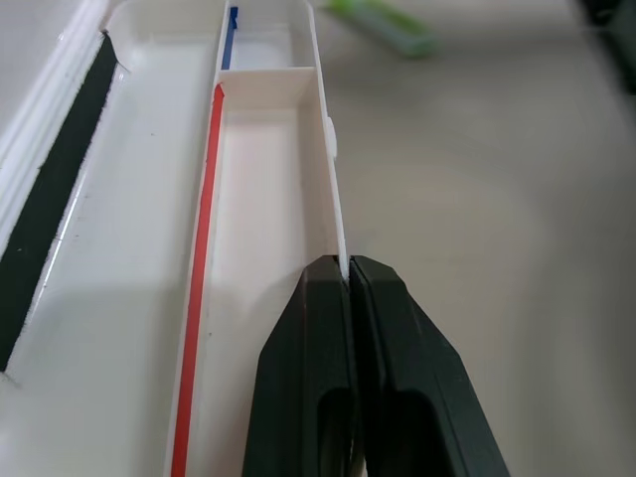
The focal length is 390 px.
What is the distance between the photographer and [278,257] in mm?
115

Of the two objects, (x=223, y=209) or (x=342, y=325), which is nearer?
(x=342, y=325)

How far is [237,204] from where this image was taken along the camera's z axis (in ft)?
0.411

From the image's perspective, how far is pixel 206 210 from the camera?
0.117 m

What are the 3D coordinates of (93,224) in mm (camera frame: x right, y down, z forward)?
(-69, -5, 120)

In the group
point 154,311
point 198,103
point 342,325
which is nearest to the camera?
point 342,325

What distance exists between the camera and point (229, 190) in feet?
0.420

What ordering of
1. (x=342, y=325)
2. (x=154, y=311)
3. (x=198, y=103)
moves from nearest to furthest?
(x=342, y=325), (x=154, y=311), (x=198, y=103)

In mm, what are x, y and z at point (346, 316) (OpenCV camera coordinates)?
(5, 14, 69)

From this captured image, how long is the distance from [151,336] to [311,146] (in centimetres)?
8.1

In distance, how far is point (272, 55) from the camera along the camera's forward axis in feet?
0.529

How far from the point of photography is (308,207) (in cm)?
12.6

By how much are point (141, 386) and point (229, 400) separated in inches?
0.92

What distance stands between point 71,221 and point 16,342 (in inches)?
1.51

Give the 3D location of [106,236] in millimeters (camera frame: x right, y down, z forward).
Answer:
(-64, -1, 119)

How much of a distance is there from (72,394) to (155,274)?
35 millimetres

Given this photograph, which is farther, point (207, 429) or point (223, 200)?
point (223, 200)

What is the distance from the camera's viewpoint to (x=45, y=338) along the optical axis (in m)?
0.101

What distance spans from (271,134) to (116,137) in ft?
0.178

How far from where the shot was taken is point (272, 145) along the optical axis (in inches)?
5.48

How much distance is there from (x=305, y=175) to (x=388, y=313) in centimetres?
7.6

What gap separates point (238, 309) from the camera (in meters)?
0.104

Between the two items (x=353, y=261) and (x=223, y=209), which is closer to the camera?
(x=353, y=261)
